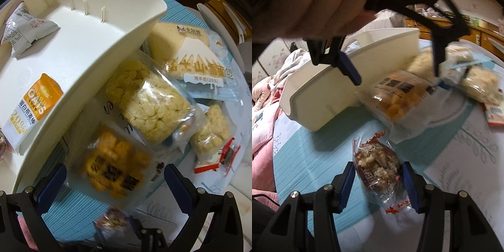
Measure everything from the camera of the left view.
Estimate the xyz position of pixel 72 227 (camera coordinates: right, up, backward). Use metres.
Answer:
(-0.103, -0.208, -0.158)

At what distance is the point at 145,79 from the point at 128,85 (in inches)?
0.74

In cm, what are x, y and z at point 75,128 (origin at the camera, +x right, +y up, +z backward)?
(-6.4, -0.3, -14.3)

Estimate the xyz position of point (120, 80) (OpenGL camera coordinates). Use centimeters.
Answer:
(-0.5, 4.7, -11.7)

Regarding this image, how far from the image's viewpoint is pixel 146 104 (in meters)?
0.113

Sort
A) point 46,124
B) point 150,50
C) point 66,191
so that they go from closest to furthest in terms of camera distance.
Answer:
1. point 46,124
2. point 150,50
3. point 66,191

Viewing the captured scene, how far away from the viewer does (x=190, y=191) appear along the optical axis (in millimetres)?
65

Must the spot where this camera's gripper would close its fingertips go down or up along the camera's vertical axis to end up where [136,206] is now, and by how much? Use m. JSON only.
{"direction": "down", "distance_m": 0.094}

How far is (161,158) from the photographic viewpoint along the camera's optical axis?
13.0cm

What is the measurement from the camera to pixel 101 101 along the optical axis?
145 mm

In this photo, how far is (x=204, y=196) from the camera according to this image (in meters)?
0.057

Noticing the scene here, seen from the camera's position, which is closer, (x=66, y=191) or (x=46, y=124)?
(x=46, y=124)

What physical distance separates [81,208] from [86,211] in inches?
0.41

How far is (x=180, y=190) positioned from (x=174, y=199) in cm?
14.4

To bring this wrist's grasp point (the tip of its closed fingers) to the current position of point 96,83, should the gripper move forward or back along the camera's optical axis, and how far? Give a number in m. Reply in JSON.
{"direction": "back", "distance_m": 0.028}

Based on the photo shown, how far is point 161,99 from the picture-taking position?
0.109 metres

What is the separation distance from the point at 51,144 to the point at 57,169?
3.8 cm

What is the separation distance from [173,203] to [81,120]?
0.219m

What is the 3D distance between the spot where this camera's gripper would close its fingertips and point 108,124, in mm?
48

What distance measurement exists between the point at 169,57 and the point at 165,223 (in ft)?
0.987

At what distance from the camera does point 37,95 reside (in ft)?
0.379

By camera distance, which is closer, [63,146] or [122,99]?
[122,99]

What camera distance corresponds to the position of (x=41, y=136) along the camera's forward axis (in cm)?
6.4

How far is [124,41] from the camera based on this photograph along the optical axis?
67mm

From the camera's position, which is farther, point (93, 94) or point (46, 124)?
point (93, 94)

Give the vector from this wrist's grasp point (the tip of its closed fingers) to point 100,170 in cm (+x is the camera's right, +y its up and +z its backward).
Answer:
(-1.2, -0.4, 1.6)

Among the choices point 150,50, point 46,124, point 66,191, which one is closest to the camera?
point 46,124
